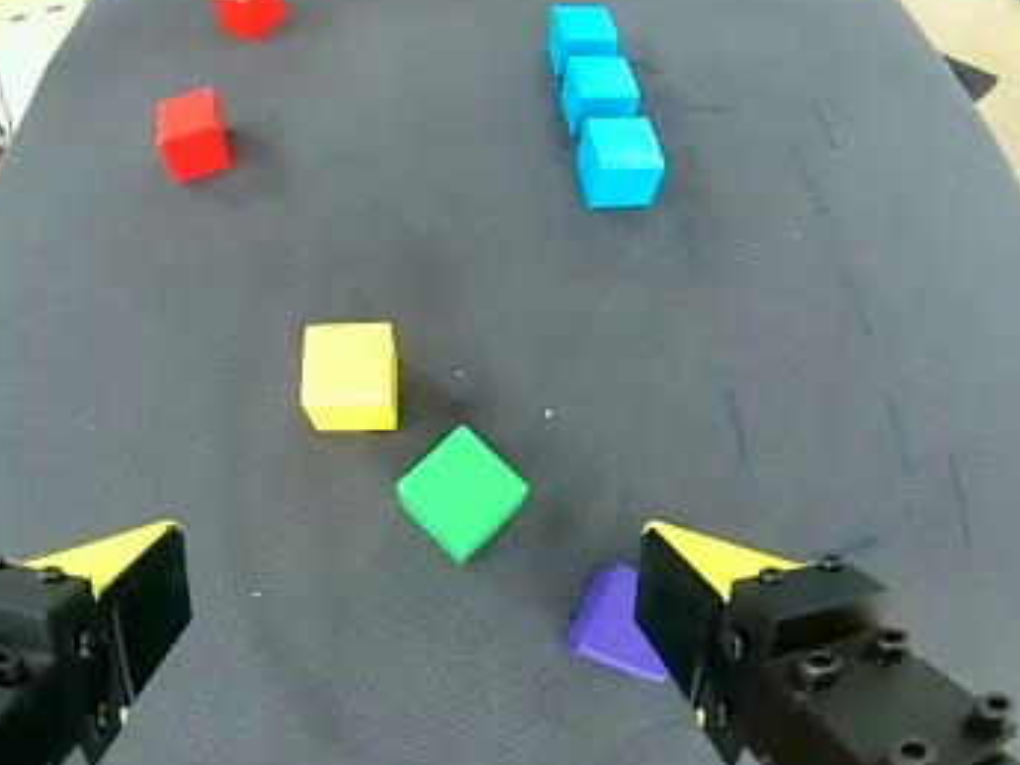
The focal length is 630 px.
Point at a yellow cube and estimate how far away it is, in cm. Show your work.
Pixel: (345, 357)
Opposite edges: (303, 378), (395, 378)
Span in pixels = 395 - 303 = 92 px
True span ≈ 3.1 cm
Depth = focal length × true span / span in pixels = 630 × 3.1 / 92 = 21.2 cm
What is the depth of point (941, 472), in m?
0.204
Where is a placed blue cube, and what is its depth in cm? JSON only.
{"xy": [582, 31], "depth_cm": 29.5}
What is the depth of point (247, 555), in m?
0.207
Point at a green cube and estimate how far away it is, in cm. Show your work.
Pixel: (464, 490)
Opposite edges: (427, 457), (500, 530)
Span in pixels = √((500 - 427)² + (530 - 457)²) = 103 px
True span ≈ 3.2 cm
Depth = focal length × true span / span in pixels = 630 × 3.2 / 103 = 19.6 cm
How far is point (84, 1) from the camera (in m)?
1.779
